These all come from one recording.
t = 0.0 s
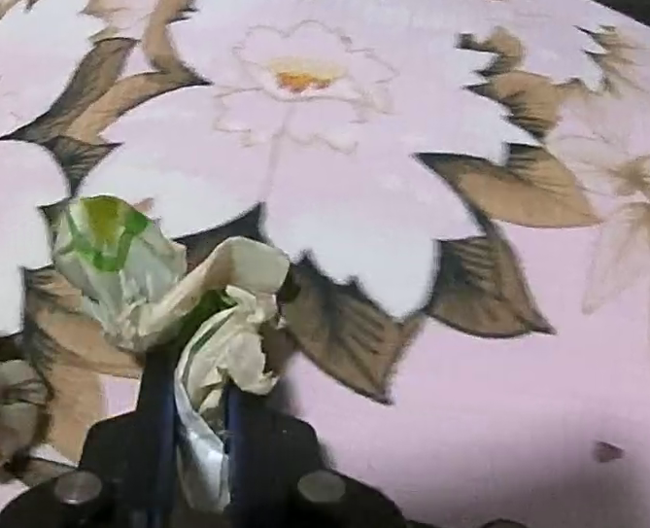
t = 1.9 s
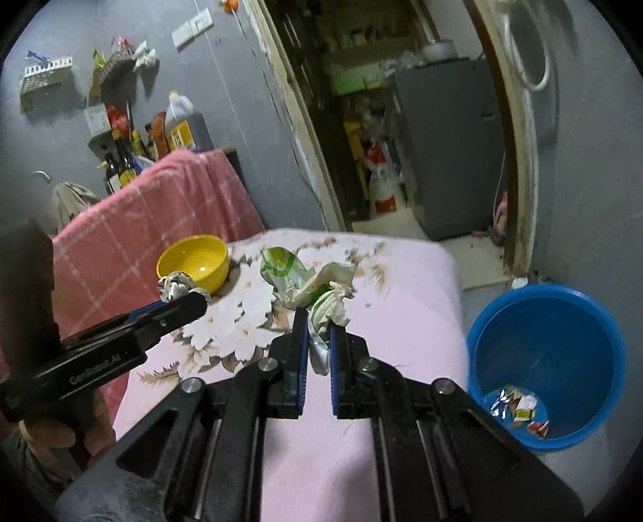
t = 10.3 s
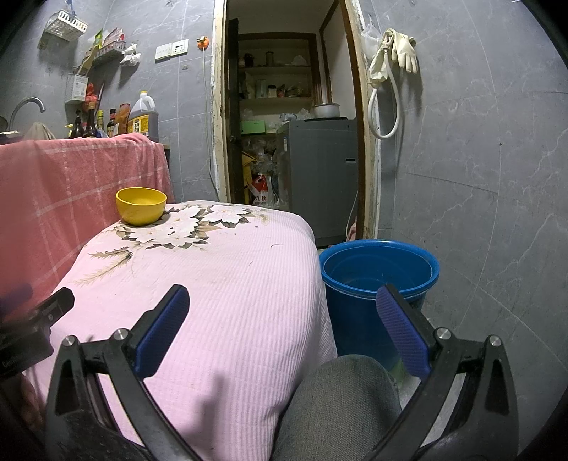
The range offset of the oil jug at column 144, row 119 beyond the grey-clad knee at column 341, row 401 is 0.526m.
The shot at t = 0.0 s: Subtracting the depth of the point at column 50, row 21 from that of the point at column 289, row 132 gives -0.031m.
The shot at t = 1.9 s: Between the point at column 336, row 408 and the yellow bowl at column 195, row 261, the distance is 0.467m.
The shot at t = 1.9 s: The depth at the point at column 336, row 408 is 0.067m.
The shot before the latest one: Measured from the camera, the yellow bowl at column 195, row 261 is 0.459m away.
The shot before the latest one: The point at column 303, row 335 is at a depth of 0.100m.
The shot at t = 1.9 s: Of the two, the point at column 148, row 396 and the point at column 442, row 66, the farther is the point at column 442, row 66.
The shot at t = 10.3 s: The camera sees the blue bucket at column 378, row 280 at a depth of 0.545m.
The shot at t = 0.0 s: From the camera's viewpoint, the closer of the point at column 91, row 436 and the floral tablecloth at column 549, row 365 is the point at column 91, row 436.
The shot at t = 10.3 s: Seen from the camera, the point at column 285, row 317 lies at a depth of 0.220m.
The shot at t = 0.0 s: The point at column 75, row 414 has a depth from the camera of 0.123m.
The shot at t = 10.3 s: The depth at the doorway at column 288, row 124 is 1.237m.
